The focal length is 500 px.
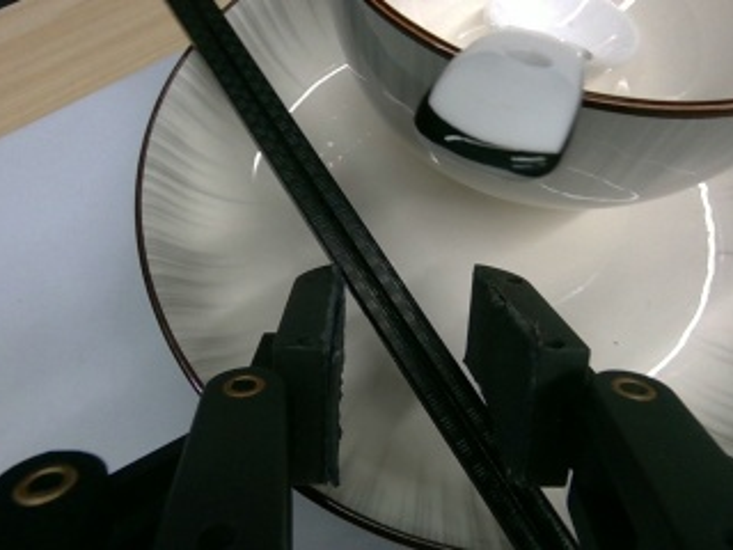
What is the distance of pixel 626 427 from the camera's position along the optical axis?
0.059 m

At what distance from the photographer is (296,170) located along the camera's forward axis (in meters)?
0.105

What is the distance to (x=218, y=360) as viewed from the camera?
113mm

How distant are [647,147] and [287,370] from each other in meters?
0.069

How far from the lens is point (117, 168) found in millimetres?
162

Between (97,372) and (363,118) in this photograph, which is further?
(363,118)

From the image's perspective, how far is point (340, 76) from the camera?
6.30 inches

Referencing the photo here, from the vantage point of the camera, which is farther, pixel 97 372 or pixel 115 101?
pixel 115 101

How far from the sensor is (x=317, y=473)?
0.231 feet

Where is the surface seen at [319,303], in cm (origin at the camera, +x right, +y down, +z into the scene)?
(-0.8, 0.5, 8.2)

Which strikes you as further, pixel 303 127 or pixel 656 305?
pixel 303 127

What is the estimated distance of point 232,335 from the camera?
0.405 ft

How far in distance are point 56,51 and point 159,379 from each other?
0.164 meters

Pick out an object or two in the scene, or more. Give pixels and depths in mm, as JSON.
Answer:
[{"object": "spoon", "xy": [509, 104], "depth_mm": 57}, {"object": "bowl", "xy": [621, 147], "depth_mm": 83}, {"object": "white plate", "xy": [223, 230], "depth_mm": 137}]

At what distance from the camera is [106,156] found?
0.164 metres

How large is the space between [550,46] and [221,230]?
0.317ft

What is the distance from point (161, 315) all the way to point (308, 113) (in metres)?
0.083

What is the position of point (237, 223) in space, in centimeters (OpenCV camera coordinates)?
(-3.7, -1.5, 14.1)
